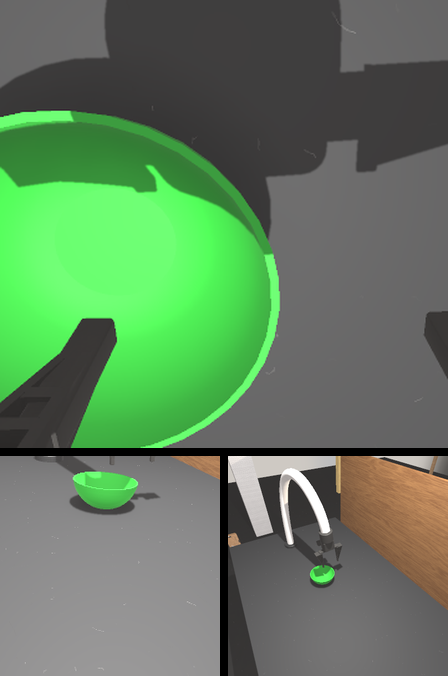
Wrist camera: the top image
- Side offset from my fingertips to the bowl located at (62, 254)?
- Left: 9.4 cm
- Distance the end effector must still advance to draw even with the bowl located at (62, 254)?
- 7.6 cm
